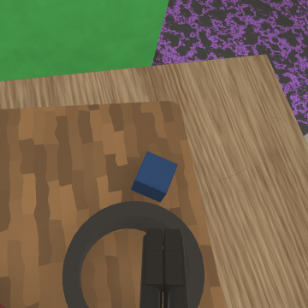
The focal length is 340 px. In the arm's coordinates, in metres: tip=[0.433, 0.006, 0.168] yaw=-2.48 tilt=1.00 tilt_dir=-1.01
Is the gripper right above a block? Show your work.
Block: pixel (154, 177)
Where the gripper would land if lowered vertically: (125, 274)
Gap right in the picture: about 0.018 m
Gap up in the picture: about 0.075 m
Picture right, in the arm's axes = (cos(yaw), sin(yaw)) = (cos(-2.48), sin(-2.48)) = (-0.789, -0.614)
Picture up, in the arm's axes = (-sin(yaw), cos(yaw)) = (0.614, -0.789)
Move = gap right * picture right + gap up * picture up = 0.018 * (-0.789, -0.614) + 0.075 * (0.614, -0.789) = (0.032, -0.070) m
Goal = tip + move = (0.433, 0.006) + (0.032, -0.070) = (0.465, -0.064) m
Distance to move = sqrt(0.032^2 + (-0.070)^2) = 0.077 m
Lined up (within 0.02 m)? 0.077 >= 0.02, so no
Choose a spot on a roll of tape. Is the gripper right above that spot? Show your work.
Roll of tape: pixel (132, 220)
Where the gripper would land if lowered vertically: (125, 274)
Gap right in the picture: about 0.001 m
Gap up in the picture: about 0.037 m
Picture right, in the arm's axes = (cos(yaw), sin(yaw)) = (cos(-2.48), sin(-2.48)) = (-0.789, -0.614)
Picture up, in the arm's axes = (-sin(yaw), cos(yaw)) = (0.614, -0.789)
Move = gap right * picture right + gap up * picture up = 0.001 * (-0.789, -0.614) + 0.037 * (0.614, -0.789) = (0.022, -0.030) m
Goal = tip + move = (0.433, 0.006) + (0.022, -0.030) = (0.455, -0.024) m
Distance to move = sqrt(0.022^2 + (-0.030)^2) = 0.037 m
Lined up (within 0.02 m)? 0.037 >= 0.02, so no
